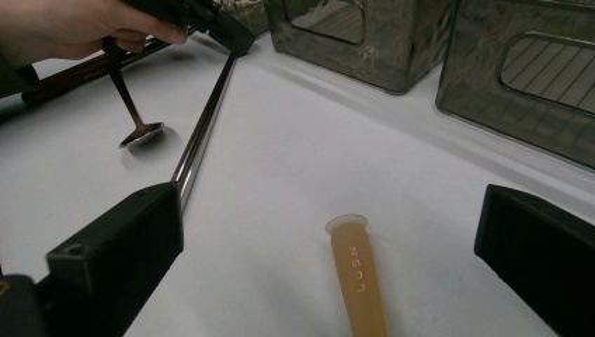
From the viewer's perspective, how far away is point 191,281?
0.155 m

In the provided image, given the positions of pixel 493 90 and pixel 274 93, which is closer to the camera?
pixel 493 90

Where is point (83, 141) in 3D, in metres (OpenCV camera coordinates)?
(-0.180, -0.023, 0.255)

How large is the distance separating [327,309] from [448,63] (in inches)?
6.16

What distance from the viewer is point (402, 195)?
168 millimetres

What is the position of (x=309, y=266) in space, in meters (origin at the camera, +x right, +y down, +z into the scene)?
(0.006, 0.048, 0.150)

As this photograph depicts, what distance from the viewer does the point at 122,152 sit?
0.236 m

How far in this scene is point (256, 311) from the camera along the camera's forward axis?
14.0 centimetres

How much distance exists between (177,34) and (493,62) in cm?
25.3

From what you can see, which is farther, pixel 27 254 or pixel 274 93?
pixel 274 93

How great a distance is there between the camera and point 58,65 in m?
0.370

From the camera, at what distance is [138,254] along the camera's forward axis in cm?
7.1

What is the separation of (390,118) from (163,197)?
0.169 meters

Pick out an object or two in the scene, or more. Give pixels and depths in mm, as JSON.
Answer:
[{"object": "tan tube", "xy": [358, 280], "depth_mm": 127}]

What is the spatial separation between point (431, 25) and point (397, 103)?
0.055 meters

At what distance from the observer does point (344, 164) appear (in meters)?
0.190

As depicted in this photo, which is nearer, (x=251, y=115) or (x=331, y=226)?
(x=331, y=226)

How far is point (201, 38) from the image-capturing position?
35.9 centimetres
